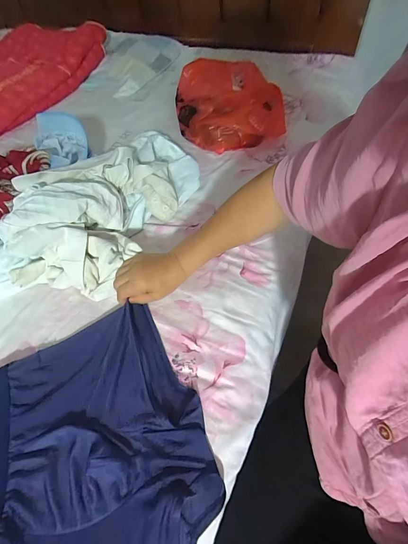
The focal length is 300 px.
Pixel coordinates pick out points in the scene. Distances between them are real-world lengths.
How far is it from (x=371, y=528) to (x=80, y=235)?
536 mm

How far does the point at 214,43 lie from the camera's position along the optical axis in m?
1.056

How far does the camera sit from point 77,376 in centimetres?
43.0

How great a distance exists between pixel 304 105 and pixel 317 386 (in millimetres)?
829

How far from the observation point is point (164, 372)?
429 millimetres

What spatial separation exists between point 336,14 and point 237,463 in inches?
52.31

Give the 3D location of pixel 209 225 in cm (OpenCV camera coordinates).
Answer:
(0.8, -7.1, 46.1)

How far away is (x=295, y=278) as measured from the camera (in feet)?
1.905

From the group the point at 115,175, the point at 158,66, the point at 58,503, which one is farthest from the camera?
the point at 158,66

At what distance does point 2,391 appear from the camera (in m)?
0.422

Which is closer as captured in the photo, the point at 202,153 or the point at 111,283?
the point at 111,283

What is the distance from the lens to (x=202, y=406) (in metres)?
0.396

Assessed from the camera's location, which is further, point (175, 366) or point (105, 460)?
point (175, 366)

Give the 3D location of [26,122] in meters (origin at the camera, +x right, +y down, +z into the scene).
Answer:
(-0.536, -0.450, 0.903)

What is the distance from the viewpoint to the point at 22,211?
0.469 meters

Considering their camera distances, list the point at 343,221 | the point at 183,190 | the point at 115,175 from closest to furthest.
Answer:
the point at 343,221 → the point at 115,175 → the point at 183,190

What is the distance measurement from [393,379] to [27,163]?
657 mm

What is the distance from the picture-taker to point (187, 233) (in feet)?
1.971

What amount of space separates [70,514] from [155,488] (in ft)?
0.317

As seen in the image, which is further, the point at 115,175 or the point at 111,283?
the point at 115,175

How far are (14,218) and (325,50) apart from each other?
114.0 centimetres

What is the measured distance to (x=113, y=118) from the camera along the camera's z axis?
3.002ft

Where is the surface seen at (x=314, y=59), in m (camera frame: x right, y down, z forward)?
(0.378, -0.723, 1.020)
